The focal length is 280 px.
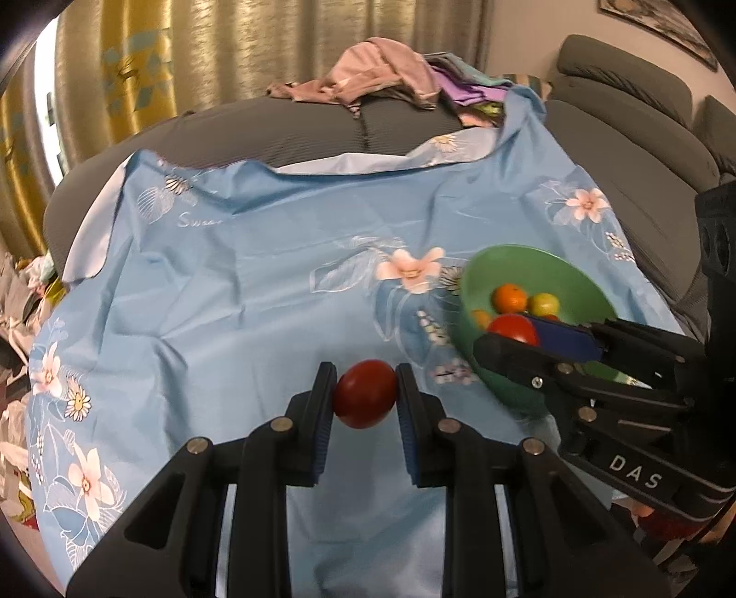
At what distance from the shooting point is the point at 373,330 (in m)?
0.31

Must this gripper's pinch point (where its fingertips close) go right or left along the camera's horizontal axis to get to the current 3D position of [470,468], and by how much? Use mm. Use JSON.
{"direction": "right", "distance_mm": 26}

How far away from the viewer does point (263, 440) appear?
68 mm

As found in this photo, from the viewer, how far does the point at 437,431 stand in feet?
0.24

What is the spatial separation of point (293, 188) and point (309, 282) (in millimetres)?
290

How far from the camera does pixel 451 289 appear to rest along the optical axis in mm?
356

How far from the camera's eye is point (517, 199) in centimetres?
58.8

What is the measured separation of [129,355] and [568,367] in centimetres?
38.0

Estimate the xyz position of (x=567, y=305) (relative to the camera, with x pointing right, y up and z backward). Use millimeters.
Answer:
(261, -6, -303)

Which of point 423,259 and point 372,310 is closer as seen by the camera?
point 372,310

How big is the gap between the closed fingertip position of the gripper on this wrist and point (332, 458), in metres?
0.13

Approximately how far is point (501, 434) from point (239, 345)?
274mm

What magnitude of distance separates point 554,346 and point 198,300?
0.34 meters

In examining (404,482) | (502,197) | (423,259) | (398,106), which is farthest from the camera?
(502,197)

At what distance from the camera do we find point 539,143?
574mm

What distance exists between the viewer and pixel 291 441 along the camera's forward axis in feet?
0.24

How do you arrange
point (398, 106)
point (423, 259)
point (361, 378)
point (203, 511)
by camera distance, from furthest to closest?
point (398, 106) > point (423, 259) > point (361, 378) > point (203, 511)

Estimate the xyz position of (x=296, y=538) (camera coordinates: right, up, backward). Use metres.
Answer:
(-0.058, -0.189, -0.159)

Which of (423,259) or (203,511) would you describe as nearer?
(203,511)

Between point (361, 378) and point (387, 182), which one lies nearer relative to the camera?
point (361, 378)

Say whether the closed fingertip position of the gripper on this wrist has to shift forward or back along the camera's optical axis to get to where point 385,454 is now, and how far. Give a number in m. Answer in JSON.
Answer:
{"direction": "forward", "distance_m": 0.087}

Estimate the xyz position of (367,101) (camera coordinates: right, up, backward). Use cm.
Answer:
(-0.4, 45.3, -52.5)

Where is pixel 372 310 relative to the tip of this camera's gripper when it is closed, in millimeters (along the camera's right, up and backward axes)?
(5, 24, -190)

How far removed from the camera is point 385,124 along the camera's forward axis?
54.2 centimetres

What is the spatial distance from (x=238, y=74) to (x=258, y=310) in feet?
2.84

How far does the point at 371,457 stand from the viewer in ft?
0.71

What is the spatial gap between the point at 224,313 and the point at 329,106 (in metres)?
0.49
